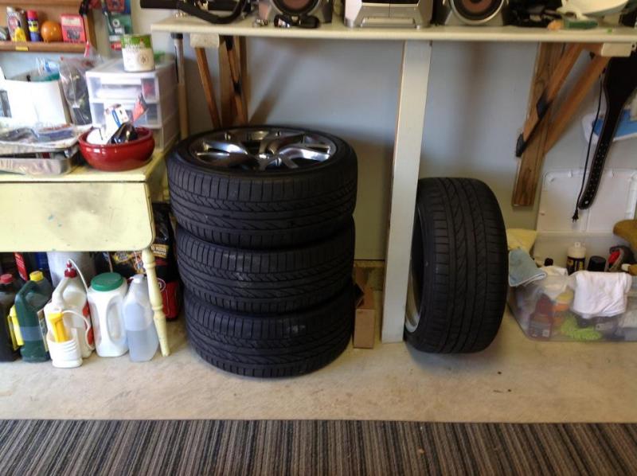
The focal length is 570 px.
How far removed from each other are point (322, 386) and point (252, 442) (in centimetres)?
32

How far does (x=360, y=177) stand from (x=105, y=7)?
1170mm

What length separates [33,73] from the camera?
2.12 m

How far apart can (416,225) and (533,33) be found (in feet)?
2.63

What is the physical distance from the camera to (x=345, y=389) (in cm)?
194

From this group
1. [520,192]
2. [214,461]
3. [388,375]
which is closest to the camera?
[214,461]

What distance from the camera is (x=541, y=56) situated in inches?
86.3

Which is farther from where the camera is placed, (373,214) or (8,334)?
(373,214)

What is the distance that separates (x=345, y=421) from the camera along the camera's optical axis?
1812mm

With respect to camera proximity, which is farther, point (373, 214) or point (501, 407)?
point (373, 214)

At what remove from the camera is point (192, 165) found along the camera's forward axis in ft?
5.82

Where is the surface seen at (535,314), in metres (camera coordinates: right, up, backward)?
(0.83, -0.29, -2.19)

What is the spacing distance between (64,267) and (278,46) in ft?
3.81

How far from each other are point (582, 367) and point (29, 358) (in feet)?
6.50

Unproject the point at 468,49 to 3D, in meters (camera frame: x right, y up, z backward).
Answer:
(0.58, 0.73, -2.21)

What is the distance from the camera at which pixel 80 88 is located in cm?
207

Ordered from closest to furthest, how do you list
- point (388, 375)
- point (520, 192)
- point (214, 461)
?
1. point (214, 461)
2. point (388, 375)
3. point (520, 192)

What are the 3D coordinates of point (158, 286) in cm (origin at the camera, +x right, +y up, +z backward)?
(-56, -17, -201)

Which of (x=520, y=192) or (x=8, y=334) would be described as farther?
(x=520, y=192)

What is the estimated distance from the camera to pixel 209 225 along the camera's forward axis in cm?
176

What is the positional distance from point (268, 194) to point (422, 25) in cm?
67

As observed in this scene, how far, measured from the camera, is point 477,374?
2.03 meters

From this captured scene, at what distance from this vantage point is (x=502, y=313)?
1897 millimetres
